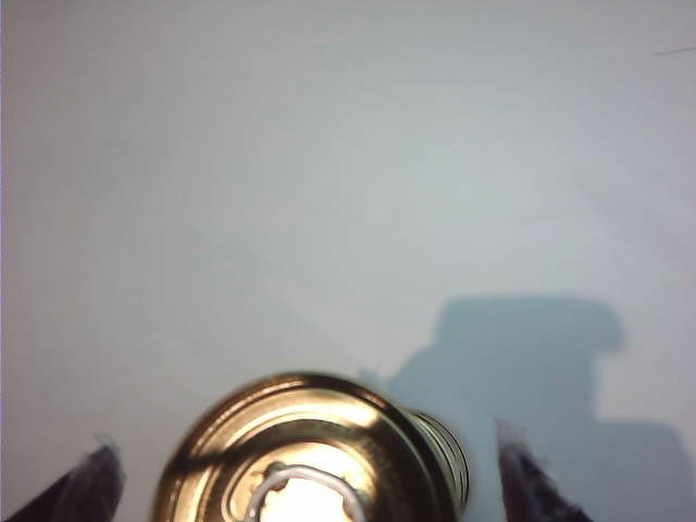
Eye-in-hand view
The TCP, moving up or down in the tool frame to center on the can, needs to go 0.4cm up.
